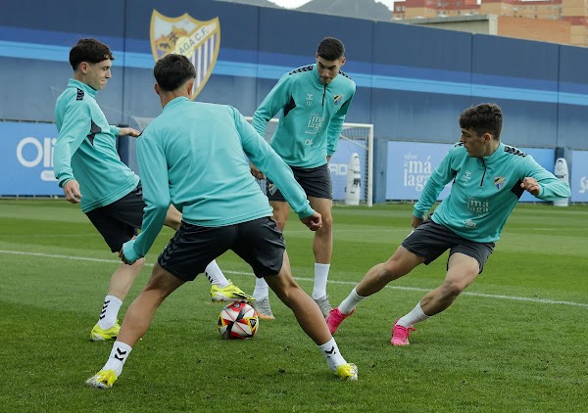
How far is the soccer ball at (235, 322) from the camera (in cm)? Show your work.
Edges: (217, 321), (259, 321)
Real size ≈ 28.8 cm
Size in pixels = 259 - 217 = 42 px
Focal length ≈ 1110 px
Depth = focal length · real size / size in pixels = 1110 · 28.8 / 42 = 761.1 cm
